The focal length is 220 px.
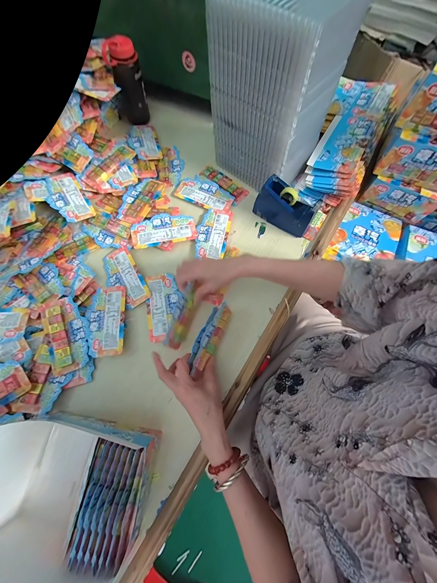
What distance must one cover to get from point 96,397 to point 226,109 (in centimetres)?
62.4

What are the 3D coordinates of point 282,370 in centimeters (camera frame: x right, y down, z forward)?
(12.3, 15.2, 41.8)

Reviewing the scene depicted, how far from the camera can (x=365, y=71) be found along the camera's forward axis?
72.0 cm

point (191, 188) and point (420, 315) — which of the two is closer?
point (420, 315)

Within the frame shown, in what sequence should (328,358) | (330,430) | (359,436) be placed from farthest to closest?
1. (328,358)
2. (330,430)
3. (359,436)

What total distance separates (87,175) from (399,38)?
181.8cm

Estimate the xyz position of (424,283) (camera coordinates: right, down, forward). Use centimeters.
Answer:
(23.9, -1.0, 25.1)

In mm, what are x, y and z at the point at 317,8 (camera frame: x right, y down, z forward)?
(167, -479, 367)

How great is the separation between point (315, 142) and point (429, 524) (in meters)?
0.623

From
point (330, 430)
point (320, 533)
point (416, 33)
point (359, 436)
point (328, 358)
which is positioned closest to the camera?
point (320, 533)

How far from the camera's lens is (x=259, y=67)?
34.7cm

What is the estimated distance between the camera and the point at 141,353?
1.473 feet

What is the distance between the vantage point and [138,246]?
488mm

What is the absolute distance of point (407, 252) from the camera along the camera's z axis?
0.532 meters

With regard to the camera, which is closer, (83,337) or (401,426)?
(401,426)

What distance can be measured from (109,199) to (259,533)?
69.0cm

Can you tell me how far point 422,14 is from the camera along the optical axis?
110.1 cm

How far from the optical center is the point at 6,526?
1.044 feet

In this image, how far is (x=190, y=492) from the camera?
0.357 metres

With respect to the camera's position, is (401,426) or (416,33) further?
(416,33)

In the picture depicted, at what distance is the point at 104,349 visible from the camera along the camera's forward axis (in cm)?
41.8

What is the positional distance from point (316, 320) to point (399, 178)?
37.5 cm

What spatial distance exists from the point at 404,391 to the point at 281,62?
1.513ft
